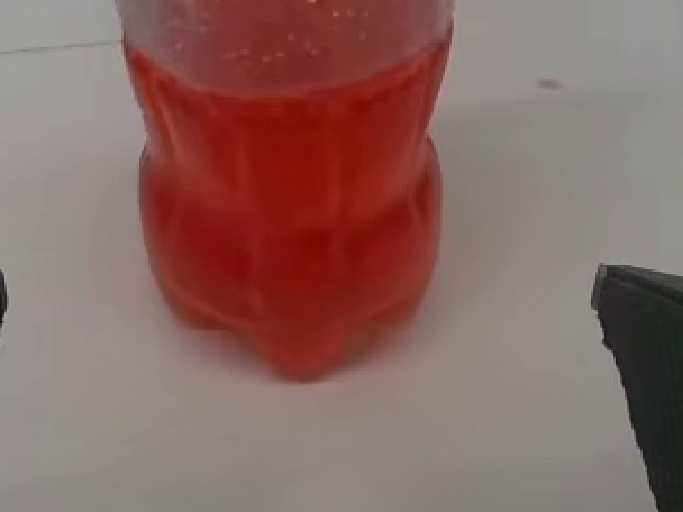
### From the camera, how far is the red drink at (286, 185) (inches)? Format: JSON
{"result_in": 6.1}

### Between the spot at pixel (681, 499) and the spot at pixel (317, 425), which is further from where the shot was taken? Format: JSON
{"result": "spot at pixel (317, 425)"}

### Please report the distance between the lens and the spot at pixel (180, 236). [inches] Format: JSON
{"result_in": 6.8}

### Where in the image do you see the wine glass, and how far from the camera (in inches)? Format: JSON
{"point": null, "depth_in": null}

